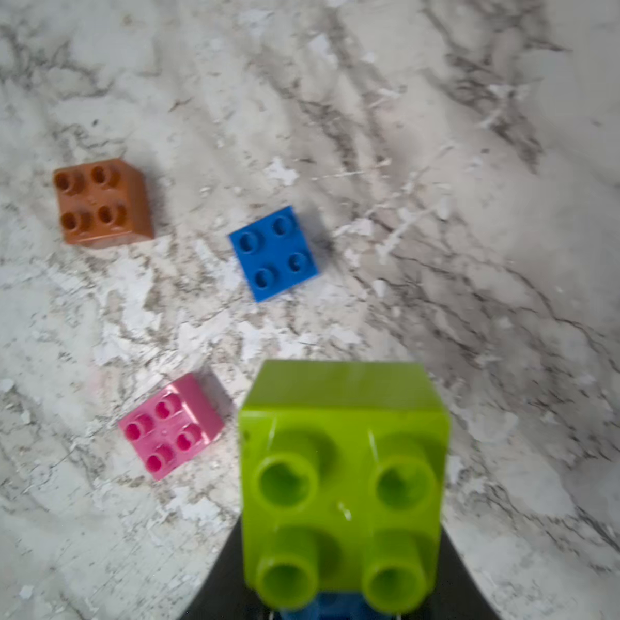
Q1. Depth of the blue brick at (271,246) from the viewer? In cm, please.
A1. Estimated at 15.5 centimeters.

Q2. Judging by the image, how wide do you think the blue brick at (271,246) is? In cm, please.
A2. Roughly 3.0 centimeters.

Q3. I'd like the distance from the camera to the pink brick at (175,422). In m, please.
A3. It's about 0.158 meters away.

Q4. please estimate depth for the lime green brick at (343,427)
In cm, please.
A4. The lime green brick at (343,427) sits about 5.7 centimeters away.

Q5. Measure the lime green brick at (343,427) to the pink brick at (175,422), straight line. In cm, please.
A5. Around 12.8 centimeters, point to point.

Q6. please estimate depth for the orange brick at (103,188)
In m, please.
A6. Maybe 0.152 meters.

